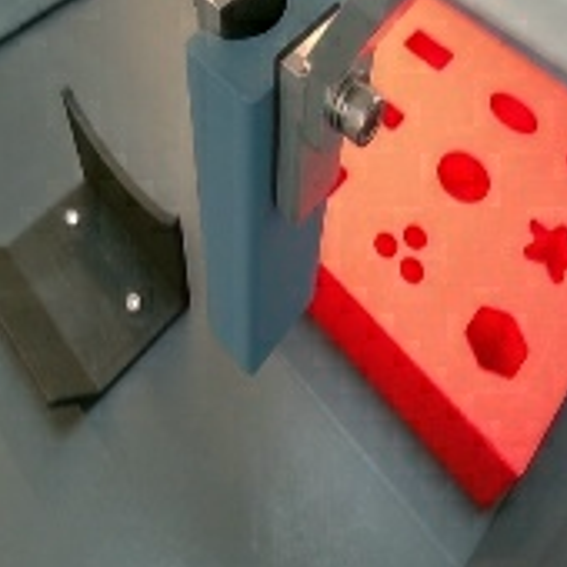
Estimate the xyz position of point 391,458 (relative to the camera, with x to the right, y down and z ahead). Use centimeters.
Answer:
(6.7, 8.1, 32.9)

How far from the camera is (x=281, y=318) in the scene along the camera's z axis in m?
0.203

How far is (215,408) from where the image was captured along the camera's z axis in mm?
334

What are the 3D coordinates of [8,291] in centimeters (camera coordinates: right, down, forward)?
(-18.1, 0.4, 33.1)

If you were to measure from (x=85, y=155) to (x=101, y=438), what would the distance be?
0.151 m

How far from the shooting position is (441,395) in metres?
0.296

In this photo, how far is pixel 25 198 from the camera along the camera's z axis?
0.393 metres

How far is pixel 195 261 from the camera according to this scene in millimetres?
380

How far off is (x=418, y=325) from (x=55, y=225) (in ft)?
0.860

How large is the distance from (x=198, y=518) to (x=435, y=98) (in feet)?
0.913

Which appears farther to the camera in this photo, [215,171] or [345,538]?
[345,538]

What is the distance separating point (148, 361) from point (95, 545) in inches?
3.56

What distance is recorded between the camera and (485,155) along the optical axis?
372 millimetres

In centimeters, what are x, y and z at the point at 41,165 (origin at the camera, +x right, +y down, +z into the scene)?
(-19.7, -7.2, 40.8)

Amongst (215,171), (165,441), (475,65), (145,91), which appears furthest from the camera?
(145,91)

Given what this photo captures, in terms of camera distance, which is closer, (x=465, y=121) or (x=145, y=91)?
(x=465, y=121)

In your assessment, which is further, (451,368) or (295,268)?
(451,368)

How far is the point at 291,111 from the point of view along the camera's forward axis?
0.132 meters

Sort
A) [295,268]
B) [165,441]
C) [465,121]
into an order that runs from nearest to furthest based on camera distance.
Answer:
[295,268] < [165,441] < [465,121]

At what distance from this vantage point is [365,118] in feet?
0.401

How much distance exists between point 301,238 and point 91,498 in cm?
20.2

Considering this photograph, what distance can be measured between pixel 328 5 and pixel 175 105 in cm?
32.7

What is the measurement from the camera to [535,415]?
0.293 meters
